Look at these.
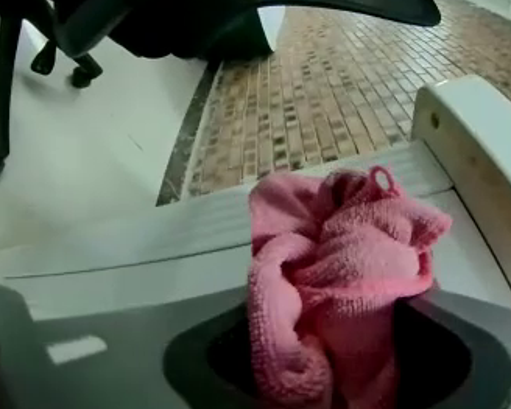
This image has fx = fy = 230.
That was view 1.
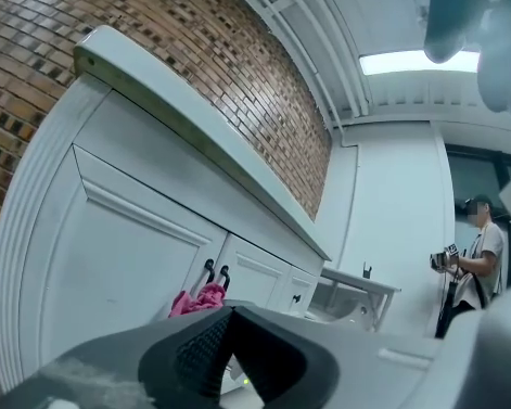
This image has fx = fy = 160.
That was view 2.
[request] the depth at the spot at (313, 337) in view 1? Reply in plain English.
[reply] Around 0.081 m.
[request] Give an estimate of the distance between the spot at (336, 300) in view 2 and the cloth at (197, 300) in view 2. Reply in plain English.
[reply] Roughly 1.594 m.
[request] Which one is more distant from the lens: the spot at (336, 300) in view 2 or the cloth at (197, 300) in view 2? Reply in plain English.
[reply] The spot at (336, 300) in view 2 sits farther back.
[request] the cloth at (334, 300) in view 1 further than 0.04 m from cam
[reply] yes
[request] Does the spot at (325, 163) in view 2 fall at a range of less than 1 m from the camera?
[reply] no
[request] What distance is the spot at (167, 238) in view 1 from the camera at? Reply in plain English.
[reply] Maybe 0.191 m.
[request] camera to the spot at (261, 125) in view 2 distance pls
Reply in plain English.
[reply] 1.068 m.
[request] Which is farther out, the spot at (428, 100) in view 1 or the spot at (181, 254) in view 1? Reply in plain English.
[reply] It would be the spot at (181, 254) in view 1.
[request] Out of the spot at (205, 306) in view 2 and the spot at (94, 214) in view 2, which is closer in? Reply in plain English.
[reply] Pretty sure it's the spot at (94, 214) in view 2.
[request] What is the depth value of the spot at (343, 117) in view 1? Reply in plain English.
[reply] It's about 0.831 m away.
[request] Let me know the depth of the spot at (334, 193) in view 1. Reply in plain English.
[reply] Looks like 0.103 m.
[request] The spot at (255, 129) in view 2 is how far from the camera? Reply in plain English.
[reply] 1.030 m or so.
